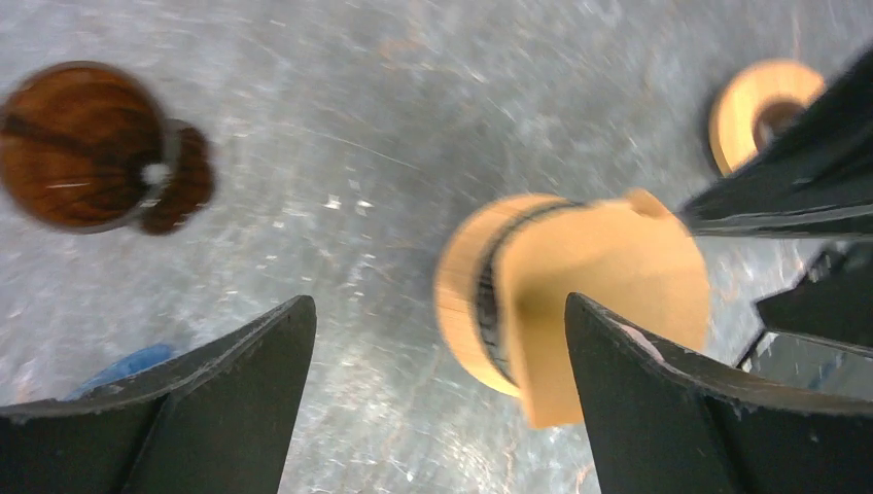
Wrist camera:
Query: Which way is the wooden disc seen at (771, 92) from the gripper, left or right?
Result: right
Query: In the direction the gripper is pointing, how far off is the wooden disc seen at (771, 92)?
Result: 25.4 cm
